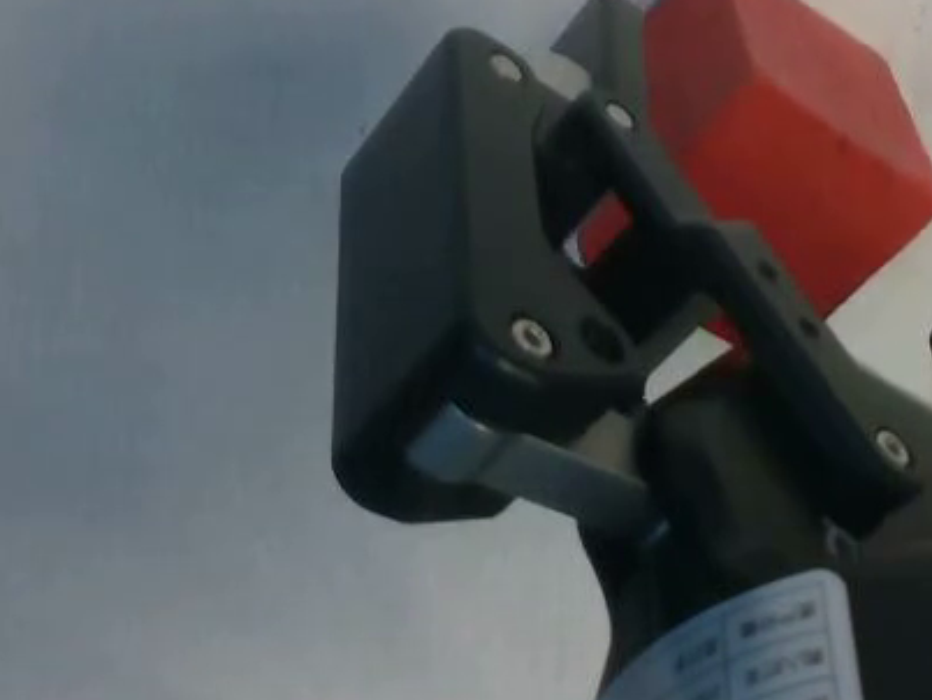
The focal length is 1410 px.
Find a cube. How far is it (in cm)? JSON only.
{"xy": [798, 133], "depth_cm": 23.7}
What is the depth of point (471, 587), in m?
0.394
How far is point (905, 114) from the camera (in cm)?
27.3
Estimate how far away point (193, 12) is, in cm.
27.2
